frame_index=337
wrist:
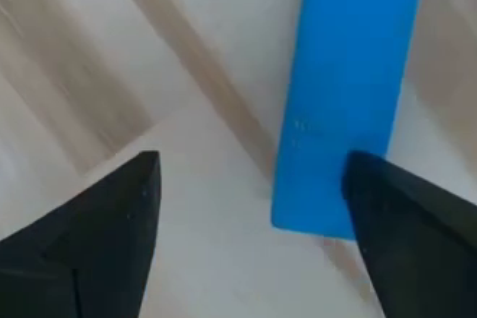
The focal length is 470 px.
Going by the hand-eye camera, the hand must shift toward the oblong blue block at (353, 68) up.
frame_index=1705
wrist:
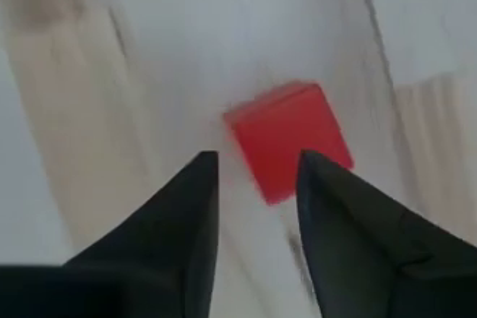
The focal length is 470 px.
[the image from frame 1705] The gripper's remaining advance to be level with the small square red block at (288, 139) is 4 centimeters.
